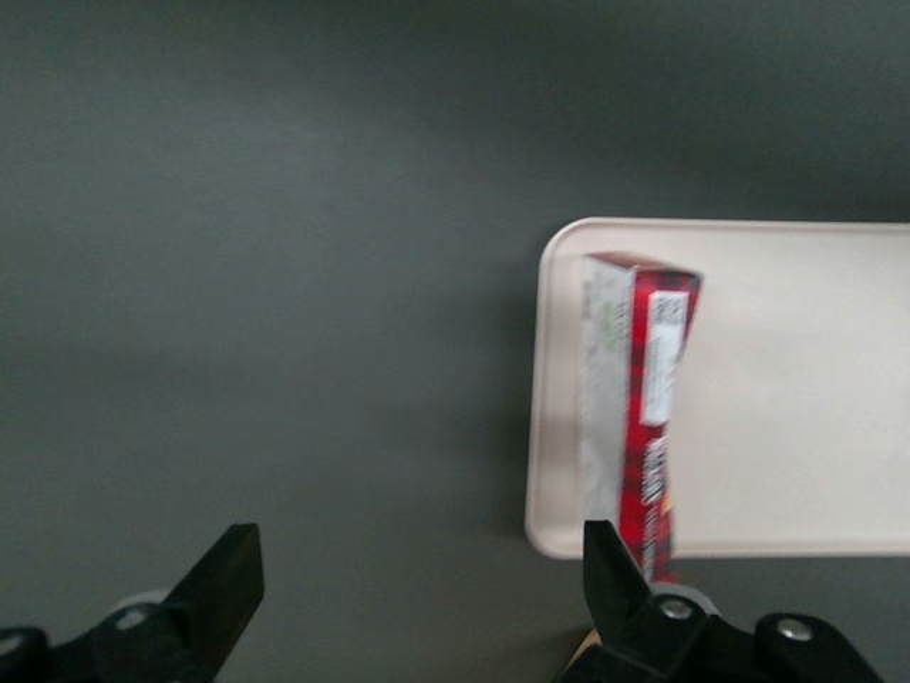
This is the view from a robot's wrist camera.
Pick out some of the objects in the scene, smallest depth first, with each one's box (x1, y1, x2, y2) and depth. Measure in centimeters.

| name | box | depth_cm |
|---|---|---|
| red and white box | [580, 252, 702, 581] | 30.3 |
| white plastic tray | [526, 218, 910, 558] | 43.0 |

